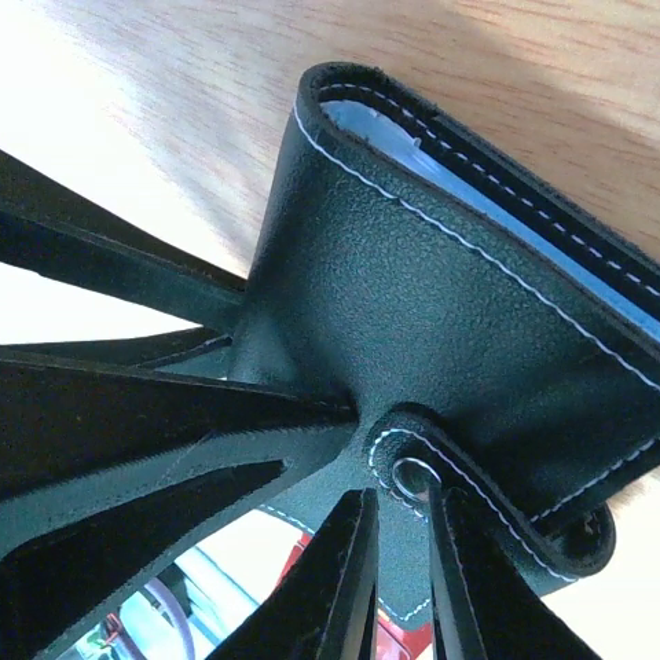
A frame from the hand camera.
The side offset from the fingertips to the card holder at (425, 278) works out to 0.003 m right.
